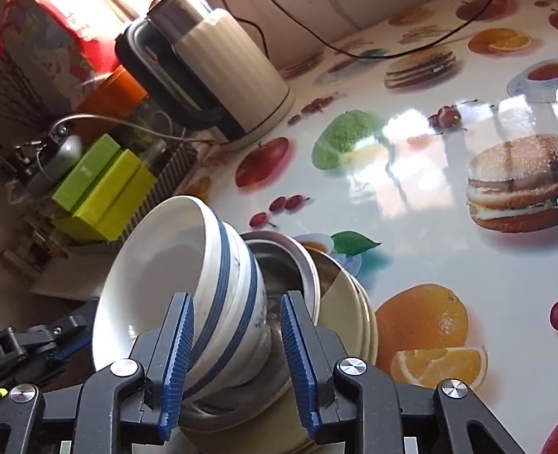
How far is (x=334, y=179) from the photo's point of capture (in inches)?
12.32

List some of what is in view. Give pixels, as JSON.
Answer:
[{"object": "blue-striped bowls", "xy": [200, 296]}]

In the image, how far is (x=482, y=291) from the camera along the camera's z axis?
0.168 m

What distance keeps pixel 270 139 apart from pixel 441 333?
34.2 centimetres

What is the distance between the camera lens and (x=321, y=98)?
0.438 m

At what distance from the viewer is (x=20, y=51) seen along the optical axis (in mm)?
559

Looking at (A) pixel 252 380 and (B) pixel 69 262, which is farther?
(B) pixel 69 262

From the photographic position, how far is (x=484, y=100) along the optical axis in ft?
0.812

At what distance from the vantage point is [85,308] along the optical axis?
7.56 inches

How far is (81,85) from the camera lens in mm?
552

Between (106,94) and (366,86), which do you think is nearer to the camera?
(366,86)

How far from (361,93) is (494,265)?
0.275 metres

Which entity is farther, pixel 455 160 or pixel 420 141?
pixel 420 141

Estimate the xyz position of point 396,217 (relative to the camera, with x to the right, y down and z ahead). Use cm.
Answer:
(8.7, -0.6, 24.2)

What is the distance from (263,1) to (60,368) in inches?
24.39

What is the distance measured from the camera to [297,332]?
0.325 feet

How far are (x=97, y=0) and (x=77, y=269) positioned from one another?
584 millimetres

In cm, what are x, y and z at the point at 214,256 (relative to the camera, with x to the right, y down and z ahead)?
(-2.7, 1.2, 14.0)
